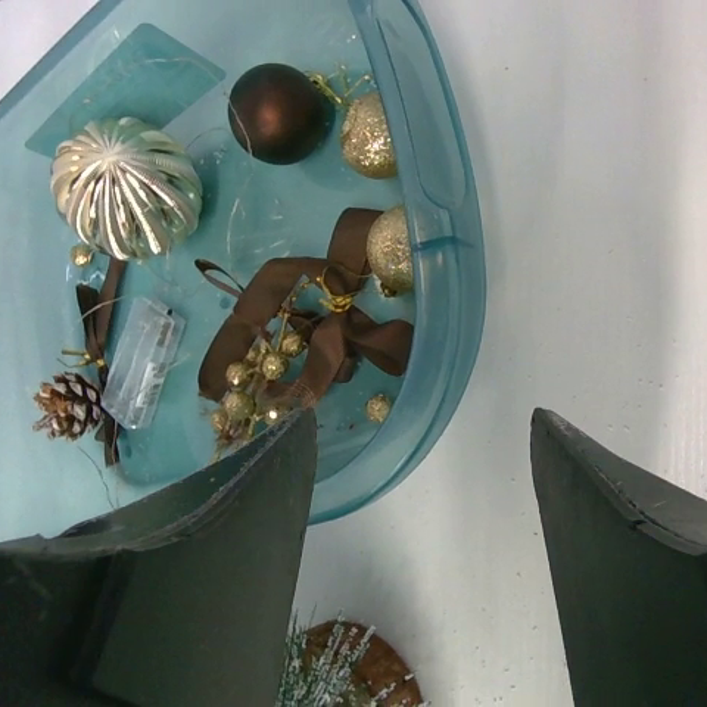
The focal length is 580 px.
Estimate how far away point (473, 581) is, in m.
0.260
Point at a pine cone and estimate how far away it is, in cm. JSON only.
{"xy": [71, 404], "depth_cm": 37.2}
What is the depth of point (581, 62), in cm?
24.6
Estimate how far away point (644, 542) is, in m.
0.070
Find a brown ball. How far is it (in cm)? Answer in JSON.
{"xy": [280, 117], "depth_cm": 27.8}
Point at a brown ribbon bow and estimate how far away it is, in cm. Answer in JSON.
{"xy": [342, 335], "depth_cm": 27.1}
